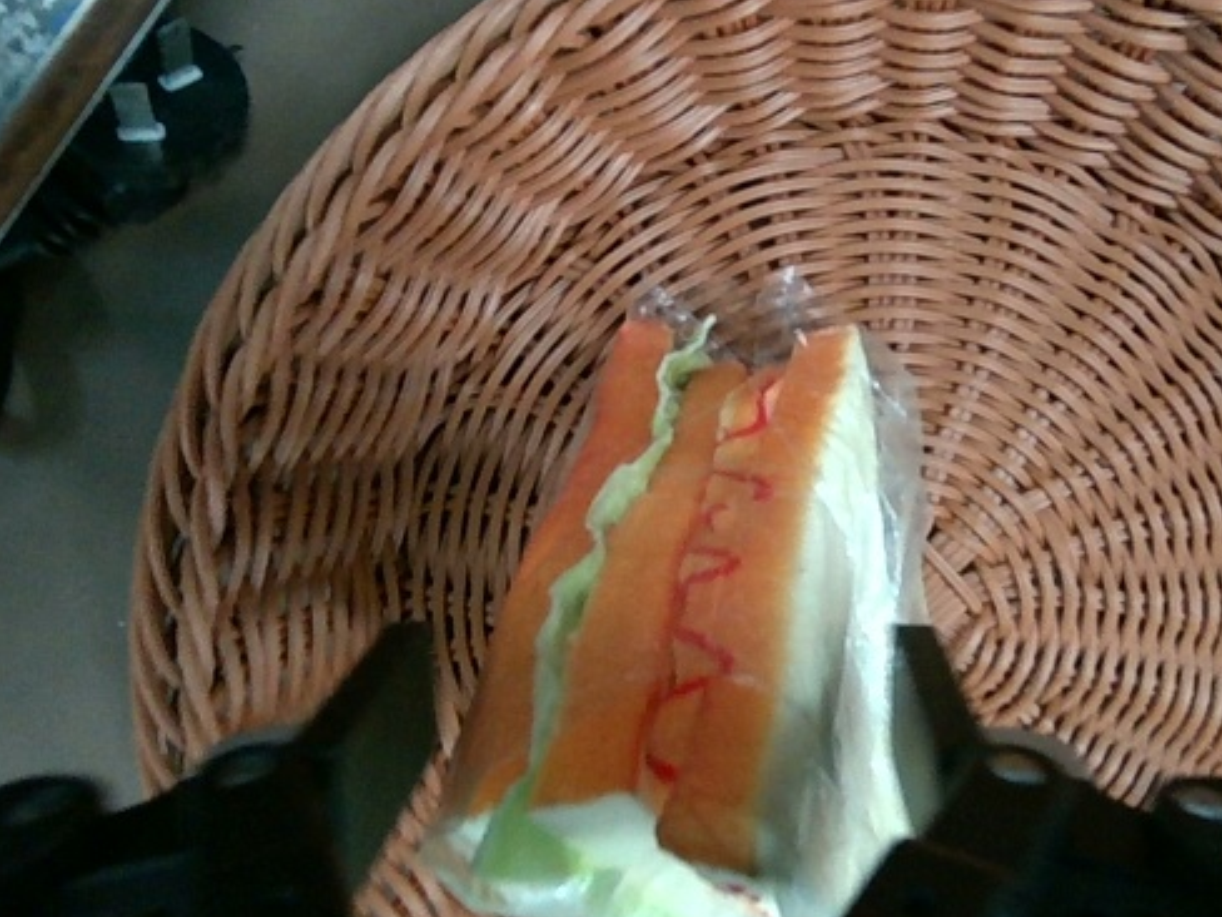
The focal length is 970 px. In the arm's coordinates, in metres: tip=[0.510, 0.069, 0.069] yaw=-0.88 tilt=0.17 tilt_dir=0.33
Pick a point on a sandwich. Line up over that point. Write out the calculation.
Sandwich: at (687, 620)
Where the gripper would land: (668, 667)
Gap right in the image ≈ 0.002 m
Gap up in the image ≈ 0.019 m
Image right, in the arm's axes = (cos(yaw), sin(yaw)) = (cos(-0.88), sin(-0.88)) = (0.637, -0.771)
Image up, in the arm's axes = (-sin(yaw), cos(yaw)) = (0.771, 0.637)
Move = gap right × image right + gap up × image up = 0.002 × (0.637, -0.771) + 0.019 × (0.771, 0.637) = (0.016, 0.011) m
Goal = tip + move = (0.510, 0.069) + (0.016, 0.011) = (0.526, 0.080) m
Distance to move = √(0.016² + 0.011²) = 0.019 m
Already lined up (within 0.02 m)? 0.019 < 0.02, so yes
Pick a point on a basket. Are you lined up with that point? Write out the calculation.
Basket: at (1135, 194)
Where the gripper would land: (668, 667)
Gap right in the image ≈ 0.107 m
Gap up in the image ≈ 0.088 m
Image right, in the arm's axes = (cos(yaw), sin(yaw)) = (cos(-0.88), sin(-0.88)) = (0.637, -0.771)
Image up, in the arm's axes = (-sin(yaw), cos(yaw)) = (0.771, 0.637)
Move = gap right × image right + gap up × image up = 0.107 × (0.637, -0.771) + 0.088 × (0.771, 0.637) = (0.136, -0.026) m
Goal = tip + move = (0.510, 0.069) + (0.136, -0.026) = (0.646, 0.043) m
Distance to move = √(0.136² + (-0.026)²) = 0.138 m
Lined up (within 0.02 m)? 0.138 ≥ 0.02, so no
